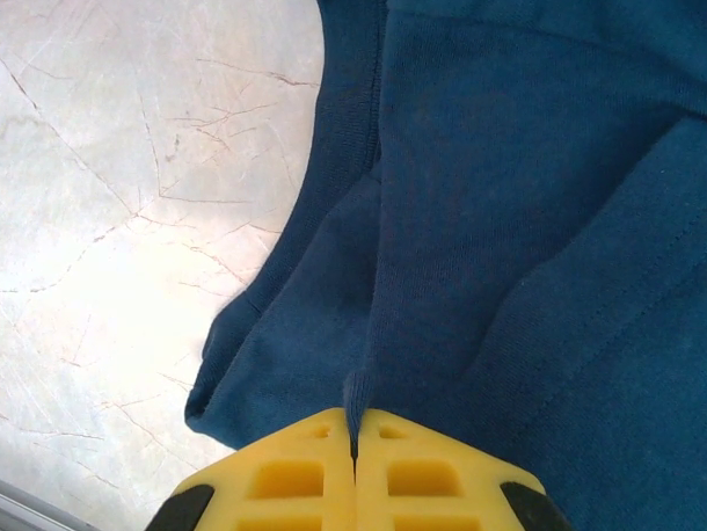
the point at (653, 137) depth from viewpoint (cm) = 14.0
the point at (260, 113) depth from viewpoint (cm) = 16.1
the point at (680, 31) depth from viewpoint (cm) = 13.1
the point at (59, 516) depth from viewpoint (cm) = 21.3
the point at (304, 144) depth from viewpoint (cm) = 15.9
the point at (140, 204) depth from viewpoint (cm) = 17.8
